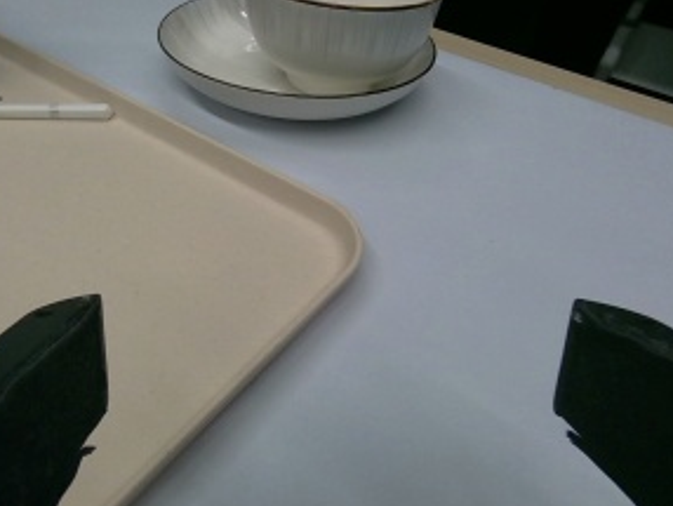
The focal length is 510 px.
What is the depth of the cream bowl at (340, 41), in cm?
29.6
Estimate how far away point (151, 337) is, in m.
0.20
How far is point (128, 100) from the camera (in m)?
0.29
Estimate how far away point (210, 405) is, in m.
0.17
